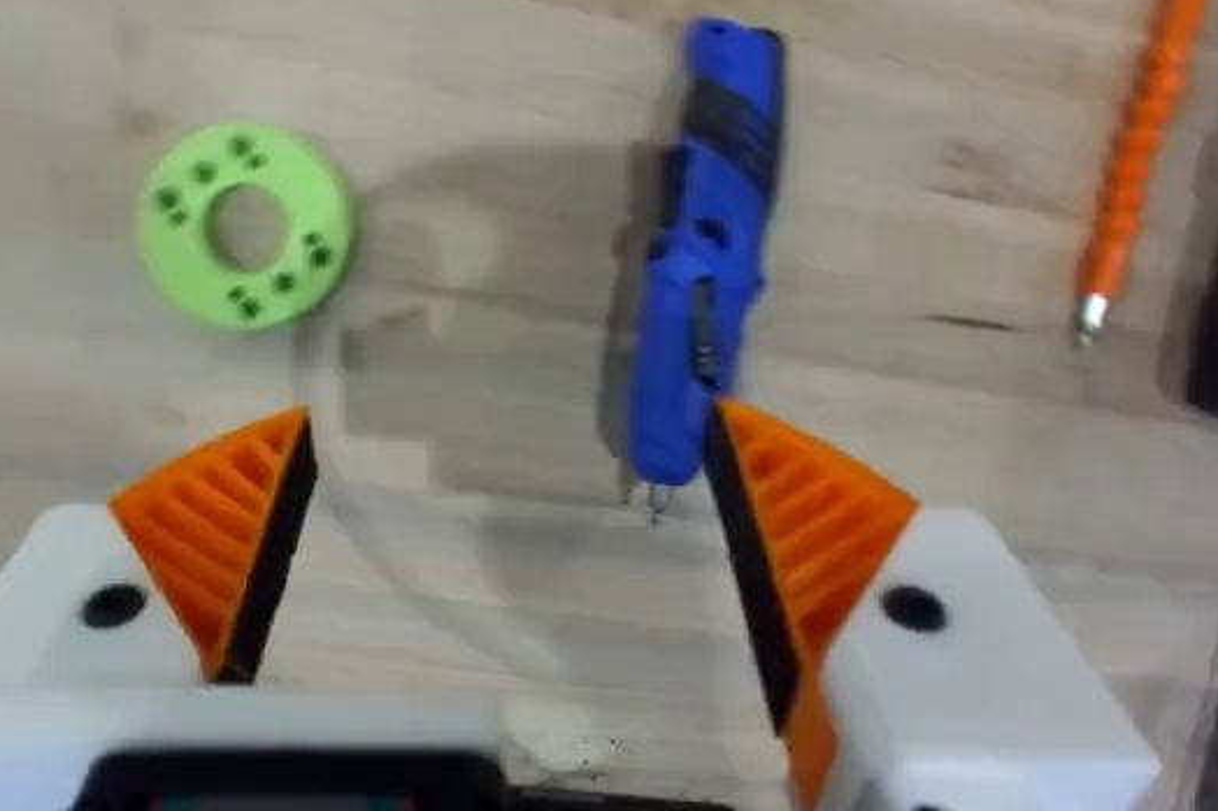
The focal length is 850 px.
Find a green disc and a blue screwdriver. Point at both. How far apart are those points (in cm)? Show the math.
Green disc: at (233, 156), depth ≈ 36.3 cm
Blue screwdriver: at (703, 263), depth ≈ 36.6 cm
Gap across the image ≈ 20.6 cm
Depth gap = 36.6 − 36.3 = 0.3 cm
Total distance = √(gap across the image² + depth gap²) = √(20.6² + 0.3²) = 20.6 cm
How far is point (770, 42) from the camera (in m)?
0.358
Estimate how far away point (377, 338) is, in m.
0.400
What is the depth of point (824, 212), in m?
0.408
